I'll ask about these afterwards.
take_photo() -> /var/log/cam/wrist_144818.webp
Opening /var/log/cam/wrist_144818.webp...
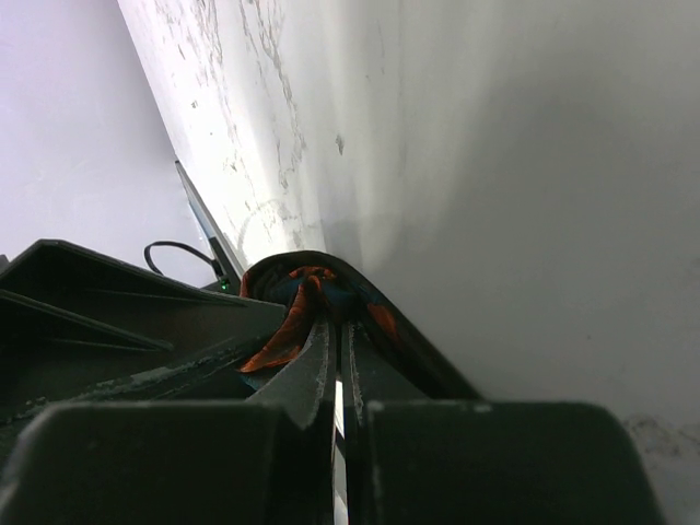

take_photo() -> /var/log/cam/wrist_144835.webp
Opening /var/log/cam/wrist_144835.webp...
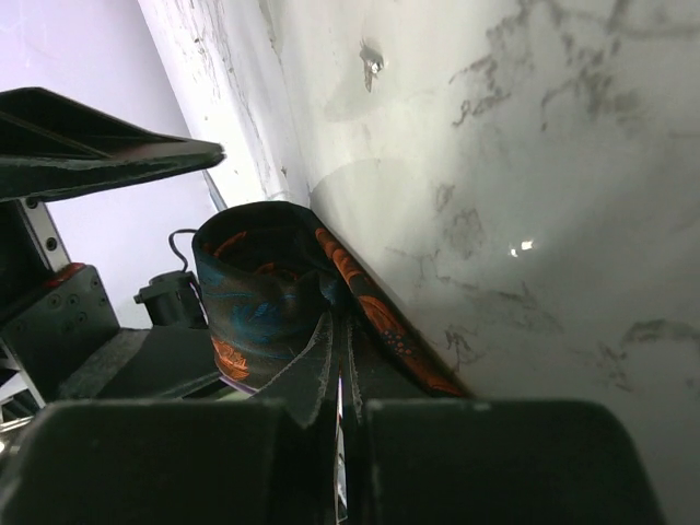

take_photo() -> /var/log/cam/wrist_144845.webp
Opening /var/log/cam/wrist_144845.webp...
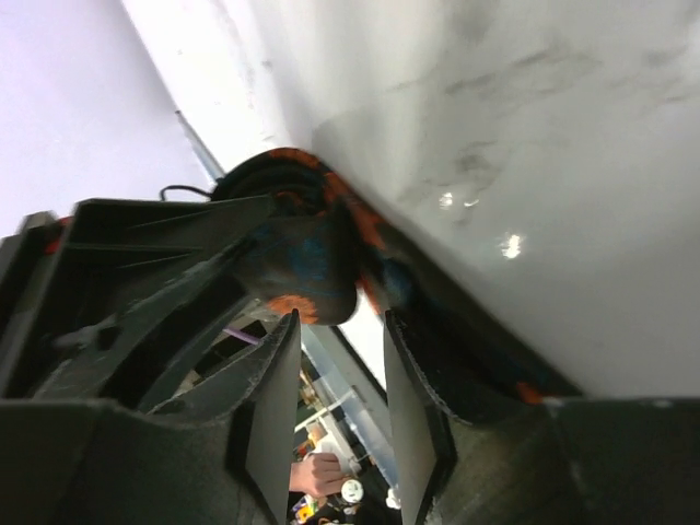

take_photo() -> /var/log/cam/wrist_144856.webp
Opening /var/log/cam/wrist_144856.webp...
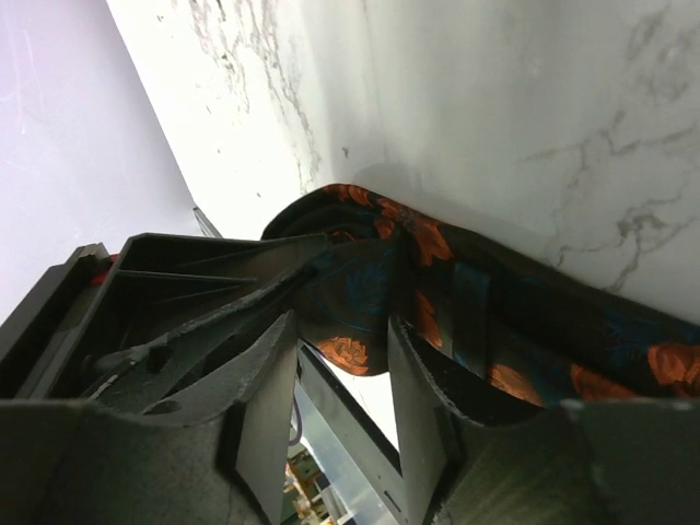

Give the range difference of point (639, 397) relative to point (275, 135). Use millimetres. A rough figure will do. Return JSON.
{"result_mm": -144}
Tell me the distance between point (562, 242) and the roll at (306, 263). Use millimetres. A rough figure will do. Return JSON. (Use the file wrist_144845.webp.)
{"result_mm": 93}
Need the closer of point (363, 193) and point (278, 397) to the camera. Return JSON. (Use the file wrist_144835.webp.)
{"result": "point (278, 397)"}
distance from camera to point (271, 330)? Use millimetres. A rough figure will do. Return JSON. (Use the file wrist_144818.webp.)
{"result_mm": 130}
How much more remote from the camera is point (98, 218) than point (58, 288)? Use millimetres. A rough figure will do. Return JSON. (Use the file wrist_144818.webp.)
{"result_mm": 560}
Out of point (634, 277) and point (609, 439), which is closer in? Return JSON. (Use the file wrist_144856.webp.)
{"result": "point (609, 439)"}
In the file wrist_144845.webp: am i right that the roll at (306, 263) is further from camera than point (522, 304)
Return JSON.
{"result": true}
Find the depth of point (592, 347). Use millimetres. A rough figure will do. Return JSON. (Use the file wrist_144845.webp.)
{"result_mm": 81}
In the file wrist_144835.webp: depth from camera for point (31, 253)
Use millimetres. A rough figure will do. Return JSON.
{"result_mm": 184}
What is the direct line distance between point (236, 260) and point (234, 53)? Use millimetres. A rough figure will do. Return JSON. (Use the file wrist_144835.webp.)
{"result_mm": 83}
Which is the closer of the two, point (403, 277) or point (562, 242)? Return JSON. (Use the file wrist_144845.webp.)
{"result": "point (562, 242)"}
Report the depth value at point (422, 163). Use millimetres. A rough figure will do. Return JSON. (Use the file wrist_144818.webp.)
{"result_mm": 84}
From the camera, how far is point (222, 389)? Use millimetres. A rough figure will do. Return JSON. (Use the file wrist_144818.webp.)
{"result_mm": 139}
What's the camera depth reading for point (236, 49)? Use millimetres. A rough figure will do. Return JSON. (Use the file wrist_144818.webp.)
{"result_mm": 162}
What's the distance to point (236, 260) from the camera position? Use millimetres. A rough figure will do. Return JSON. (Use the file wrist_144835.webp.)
{"result_mm": 166}
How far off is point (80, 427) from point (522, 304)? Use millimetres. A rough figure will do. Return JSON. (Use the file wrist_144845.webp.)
{"result_mm": 86}
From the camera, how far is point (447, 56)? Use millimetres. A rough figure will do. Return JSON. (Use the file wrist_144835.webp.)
{"result_mm": 57}
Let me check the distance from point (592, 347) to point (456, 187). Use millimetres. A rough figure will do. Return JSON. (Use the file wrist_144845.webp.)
{"result_mm": 42}
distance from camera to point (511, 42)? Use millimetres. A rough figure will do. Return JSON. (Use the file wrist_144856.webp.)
{"result_mm": 86}
